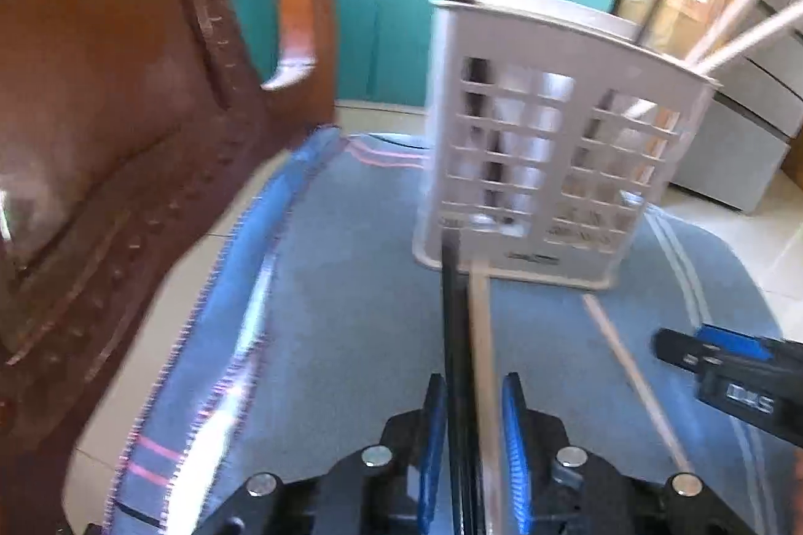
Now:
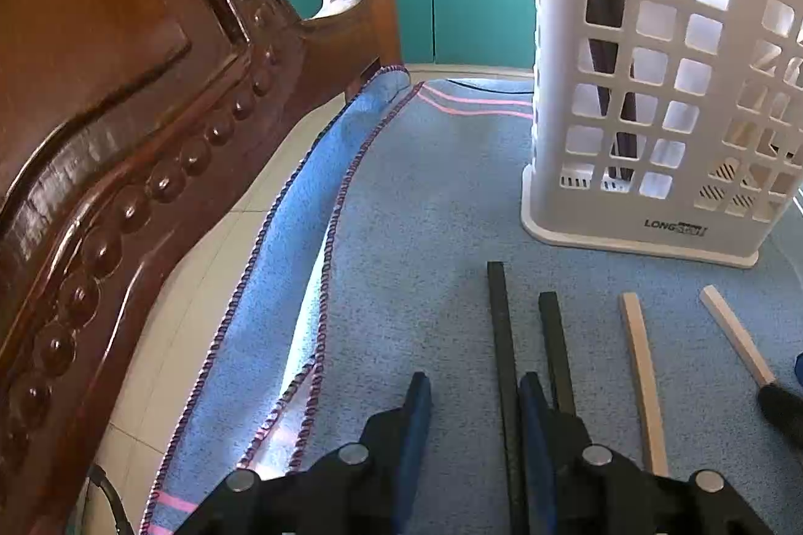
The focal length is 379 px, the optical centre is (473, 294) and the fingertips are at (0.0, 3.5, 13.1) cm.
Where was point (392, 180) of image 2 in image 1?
[320, 217]
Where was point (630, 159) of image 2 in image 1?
[493, 208]
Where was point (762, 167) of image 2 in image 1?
[600, 211]
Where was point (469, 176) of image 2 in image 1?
[379, 216]
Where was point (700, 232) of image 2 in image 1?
[553, 262]
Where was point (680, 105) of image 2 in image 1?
[529, 169]
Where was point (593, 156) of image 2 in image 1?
[464, 206]
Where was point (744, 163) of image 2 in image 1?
[585, 209]
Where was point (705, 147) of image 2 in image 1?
[551, 198]
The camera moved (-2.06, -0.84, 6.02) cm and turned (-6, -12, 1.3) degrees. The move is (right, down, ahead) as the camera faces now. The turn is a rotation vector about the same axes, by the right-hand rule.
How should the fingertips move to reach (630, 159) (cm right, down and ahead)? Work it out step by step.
Same point in image 1: (493, 208)
Lens distortion: too large to triangulate
Depth by eye ≈ 13.8 cm
Right of the camera ≈ 6.4 cm
Down from the camera ≈ -5.5 cm
From the fingertips = (right, down, depth) - fingertips = (6.4, -5.5, 13.8) - (0.0, 3.5, 13.1) = (6.4, -9.0, 0.7) cm
Between the fingers? no
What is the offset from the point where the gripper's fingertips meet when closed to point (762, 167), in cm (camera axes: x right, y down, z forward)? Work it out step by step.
Same point in image 1: (600, 211)
Lens distortion: too large to triangulate
Depth by eye ≈ 12.6 cm
Right of the camera ≈ 12.9 cm
Down from the camera ≈ -5.7 cm
From the fingertips = (right, down, depth) - fingertips = (12.9, -5.7, 12.6) - (0.0, 3.5, 13.1) = (12.9, -9.2, -0.5) cm
Between the fingers? no
